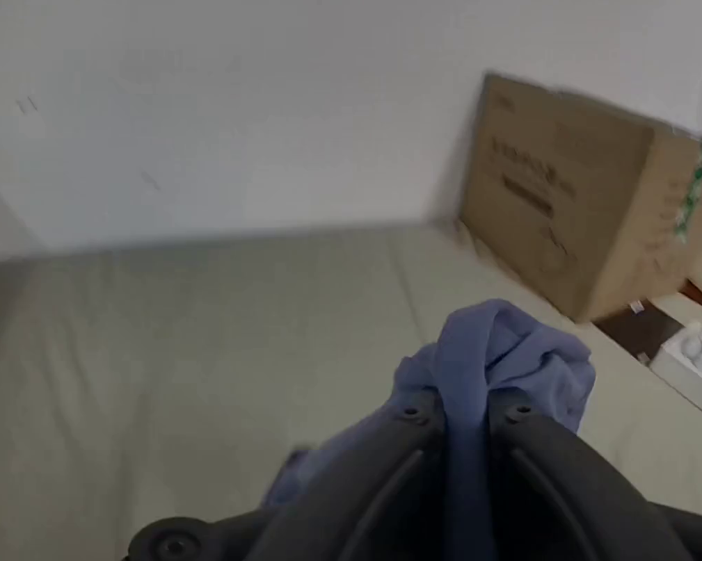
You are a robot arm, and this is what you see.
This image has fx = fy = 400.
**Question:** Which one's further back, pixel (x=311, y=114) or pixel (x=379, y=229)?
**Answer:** pixel (x=379, y=229)

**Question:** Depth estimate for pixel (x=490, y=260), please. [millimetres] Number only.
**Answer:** 1047

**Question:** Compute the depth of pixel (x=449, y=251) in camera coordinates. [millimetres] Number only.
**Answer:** 1069

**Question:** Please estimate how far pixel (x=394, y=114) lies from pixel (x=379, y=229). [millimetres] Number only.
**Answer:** 336

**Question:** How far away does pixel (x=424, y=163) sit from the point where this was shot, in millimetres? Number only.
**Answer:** 1141

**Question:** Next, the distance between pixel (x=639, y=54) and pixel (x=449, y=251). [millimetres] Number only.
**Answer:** 1157

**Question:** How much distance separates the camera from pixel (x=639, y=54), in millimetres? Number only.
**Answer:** 1079

